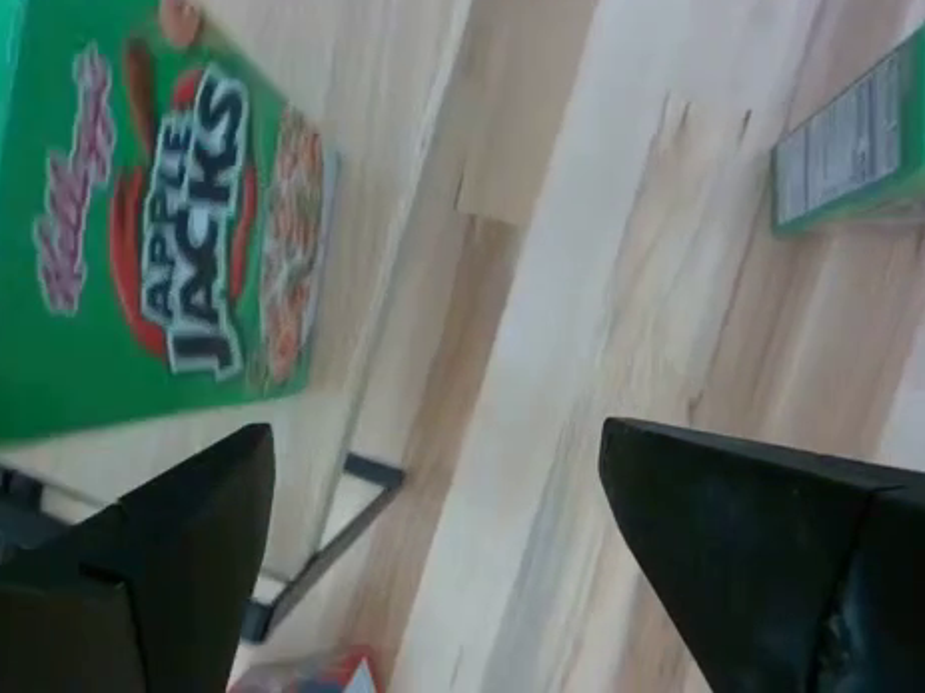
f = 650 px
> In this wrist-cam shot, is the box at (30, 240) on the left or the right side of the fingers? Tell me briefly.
The box at (30, 240) lies to the gripper's left.
